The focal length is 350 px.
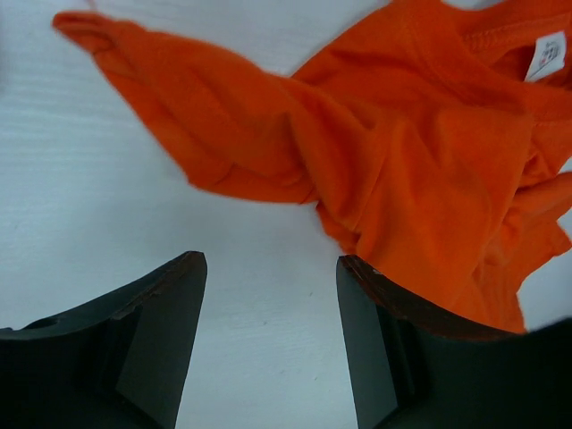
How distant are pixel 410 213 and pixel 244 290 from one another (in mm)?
119

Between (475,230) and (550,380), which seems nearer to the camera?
(550,380)

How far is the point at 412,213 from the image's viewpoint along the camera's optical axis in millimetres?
177

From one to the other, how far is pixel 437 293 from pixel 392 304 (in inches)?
4.48

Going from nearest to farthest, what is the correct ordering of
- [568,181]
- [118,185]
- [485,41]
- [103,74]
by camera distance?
[103,74] < [118,185] < [485,41] < [568,181]

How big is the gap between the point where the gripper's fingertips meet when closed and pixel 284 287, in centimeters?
10.1

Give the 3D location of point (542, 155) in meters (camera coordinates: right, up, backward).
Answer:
(0.166, 0.041, -0.220)

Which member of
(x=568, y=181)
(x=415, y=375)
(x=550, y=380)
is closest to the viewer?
(x=550, y=380)

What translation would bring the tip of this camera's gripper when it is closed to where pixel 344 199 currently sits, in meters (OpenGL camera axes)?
(0.038, 0.027, -0.032)

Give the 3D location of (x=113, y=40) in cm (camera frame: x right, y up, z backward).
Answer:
(-7.2, 7.6, -14.7)

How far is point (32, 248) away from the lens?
178 millimetres

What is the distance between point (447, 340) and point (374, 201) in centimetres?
13.2

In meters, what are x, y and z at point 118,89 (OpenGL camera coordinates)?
(-0.077, 0.061, -0.163)

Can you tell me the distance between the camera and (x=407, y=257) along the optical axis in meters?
0.183

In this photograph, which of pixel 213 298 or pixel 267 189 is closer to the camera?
pixel 267 189

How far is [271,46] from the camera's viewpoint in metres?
0.182

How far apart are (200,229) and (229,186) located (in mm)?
33

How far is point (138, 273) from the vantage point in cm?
20.4

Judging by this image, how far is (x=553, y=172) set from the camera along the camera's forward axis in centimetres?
22.9

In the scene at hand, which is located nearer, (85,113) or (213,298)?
(85,113)

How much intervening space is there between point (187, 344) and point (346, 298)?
6.0 cm

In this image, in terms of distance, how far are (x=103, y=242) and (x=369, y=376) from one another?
156 millimetres

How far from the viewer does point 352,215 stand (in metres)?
0.179

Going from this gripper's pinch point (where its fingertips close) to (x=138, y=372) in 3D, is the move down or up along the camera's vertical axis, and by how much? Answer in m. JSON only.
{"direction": "down", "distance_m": 0.019}

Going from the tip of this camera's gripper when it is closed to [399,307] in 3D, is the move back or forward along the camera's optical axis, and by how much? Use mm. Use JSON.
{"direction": "back", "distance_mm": 64}

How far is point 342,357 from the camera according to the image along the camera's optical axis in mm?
296

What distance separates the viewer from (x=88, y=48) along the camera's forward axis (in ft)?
0.503
